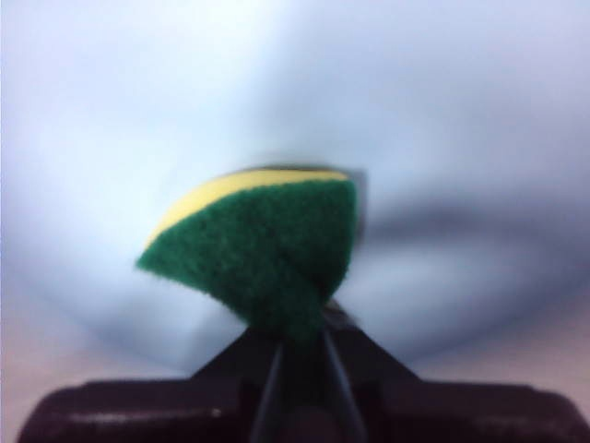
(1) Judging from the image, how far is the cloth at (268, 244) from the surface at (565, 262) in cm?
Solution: 11.0 centimetres
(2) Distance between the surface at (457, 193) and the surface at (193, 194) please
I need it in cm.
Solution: 8.4 centimetres
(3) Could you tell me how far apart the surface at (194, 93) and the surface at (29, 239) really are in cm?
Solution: 7.5 centimetres
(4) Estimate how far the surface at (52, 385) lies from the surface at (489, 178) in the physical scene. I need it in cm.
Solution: 18.3 centimetres
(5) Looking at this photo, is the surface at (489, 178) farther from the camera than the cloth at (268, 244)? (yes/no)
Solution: yes
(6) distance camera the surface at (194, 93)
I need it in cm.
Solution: 11.7 centimetres
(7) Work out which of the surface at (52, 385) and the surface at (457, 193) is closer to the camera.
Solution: the surface at (457, 193)
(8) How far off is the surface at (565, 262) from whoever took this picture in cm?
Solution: 14.9 centimetres
